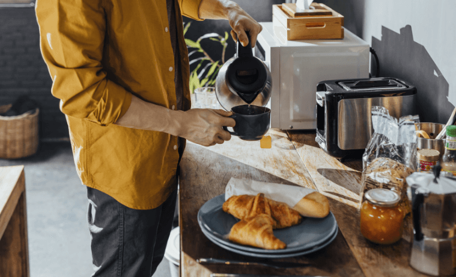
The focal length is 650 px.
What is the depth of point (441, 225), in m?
1.137
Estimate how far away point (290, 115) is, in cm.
190.4
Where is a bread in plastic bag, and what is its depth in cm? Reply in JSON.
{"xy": [390, 154], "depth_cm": 143.3}
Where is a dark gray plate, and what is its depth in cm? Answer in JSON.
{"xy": [288, 235], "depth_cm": 124.1}
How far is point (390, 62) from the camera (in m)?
1.966
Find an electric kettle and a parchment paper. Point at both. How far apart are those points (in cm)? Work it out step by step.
Electric kettle: at (243, 80), depth ≈ 159.0 cm
Parchment paper: at (268, 190), depth ≈ 135.9 cm
Offset in the image plane ≈ 25.6 cm
Depth offset = 159.0 − 135.9 = 23.1 cm
Straight-line distance = √(offset in the image plane² + depth offset²) = √(25.6² + 23.1²) = 34.5 cm
